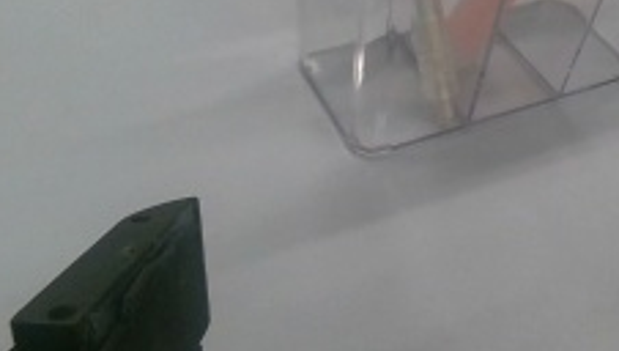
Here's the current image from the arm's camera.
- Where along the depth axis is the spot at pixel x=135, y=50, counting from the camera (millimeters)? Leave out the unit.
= 238
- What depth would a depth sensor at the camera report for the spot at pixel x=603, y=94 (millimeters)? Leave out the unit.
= 224
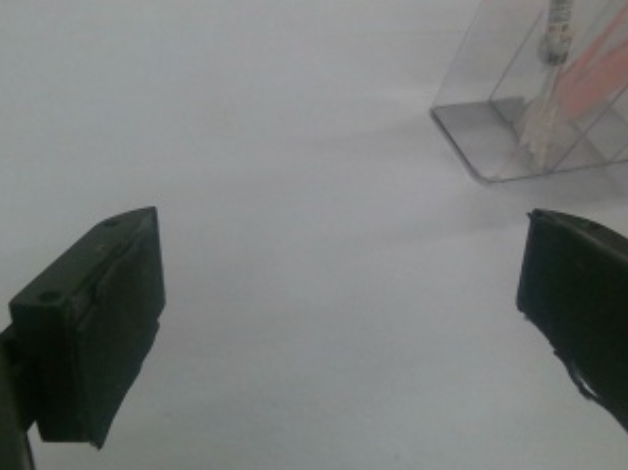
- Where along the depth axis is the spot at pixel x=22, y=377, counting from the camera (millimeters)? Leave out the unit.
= 63
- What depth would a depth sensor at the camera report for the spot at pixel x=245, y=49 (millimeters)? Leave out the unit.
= 258
